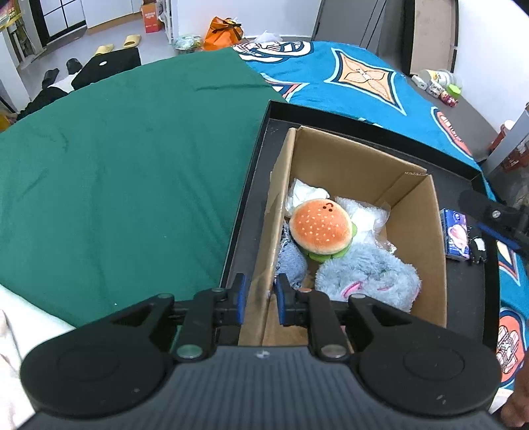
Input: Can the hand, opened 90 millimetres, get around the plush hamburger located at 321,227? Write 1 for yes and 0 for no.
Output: 1
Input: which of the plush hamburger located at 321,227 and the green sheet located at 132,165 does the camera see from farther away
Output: The green sheet is further.
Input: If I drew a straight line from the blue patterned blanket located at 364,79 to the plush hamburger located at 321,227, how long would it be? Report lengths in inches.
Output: Straight line: 16.2 inches.
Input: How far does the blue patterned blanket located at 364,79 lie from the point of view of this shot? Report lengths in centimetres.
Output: The depth is 42.1 centimetres.
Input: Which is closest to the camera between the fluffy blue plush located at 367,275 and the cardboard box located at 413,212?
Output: That's the fluffy blue plush.
